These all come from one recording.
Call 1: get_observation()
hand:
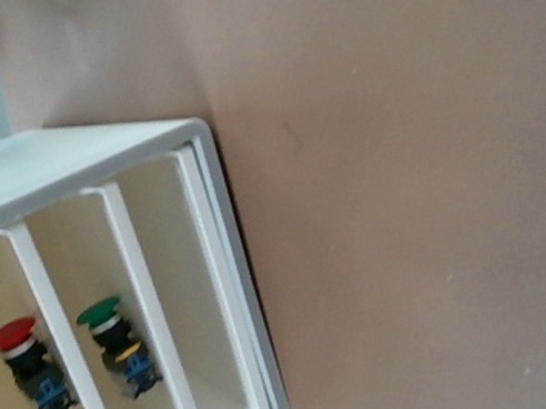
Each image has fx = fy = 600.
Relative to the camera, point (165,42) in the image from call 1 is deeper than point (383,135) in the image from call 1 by 11 centimetres.
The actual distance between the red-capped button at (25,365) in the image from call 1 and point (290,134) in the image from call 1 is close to 26 centimetres.
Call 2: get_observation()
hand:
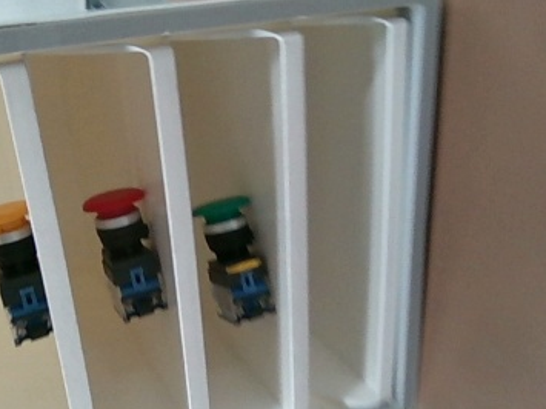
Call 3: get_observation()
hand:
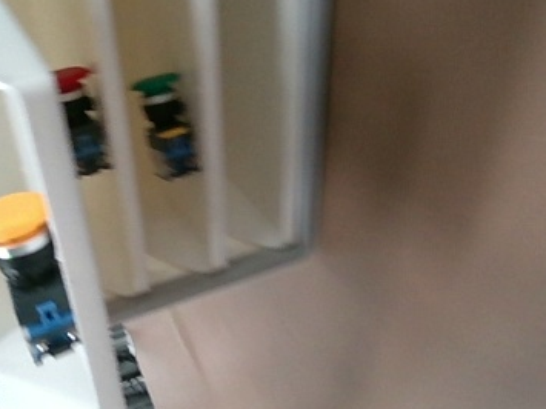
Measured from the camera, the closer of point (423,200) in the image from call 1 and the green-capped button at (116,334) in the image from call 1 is point (423,200) in the image from call 1.
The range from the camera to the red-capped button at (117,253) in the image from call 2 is 36 centimetres.
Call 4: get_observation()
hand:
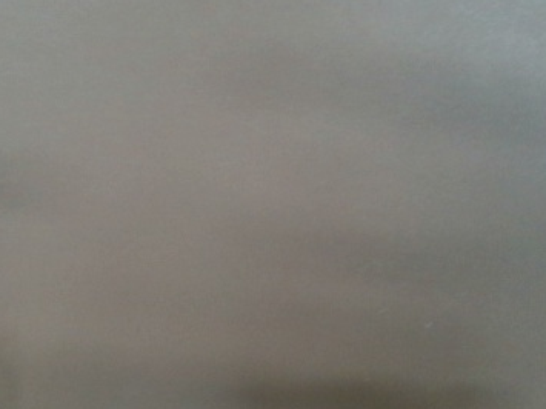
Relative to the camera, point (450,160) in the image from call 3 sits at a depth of 35 centimetres.
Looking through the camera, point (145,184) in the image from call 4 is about 37 centimetres away.
